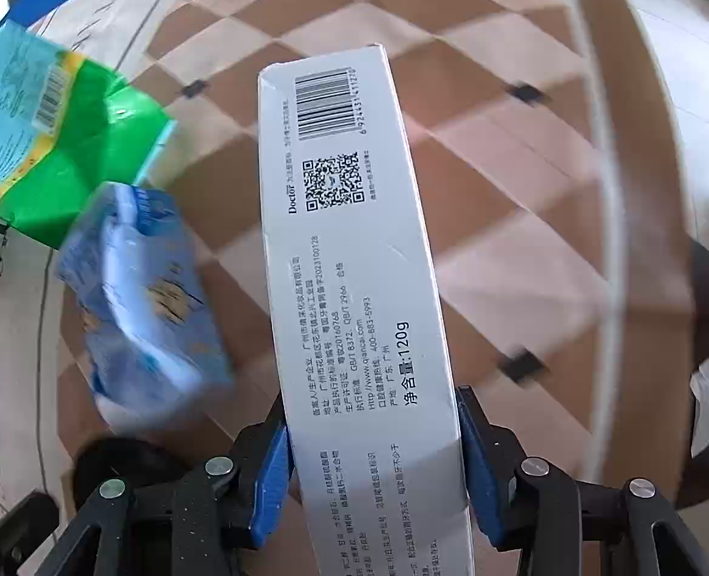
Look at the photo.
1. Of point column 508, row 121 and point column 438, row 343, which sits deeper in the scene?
Point column 508, row 121
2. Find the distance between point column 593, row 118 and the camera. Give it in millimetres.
144mm
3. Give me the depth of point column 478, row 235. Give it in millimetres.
143mm
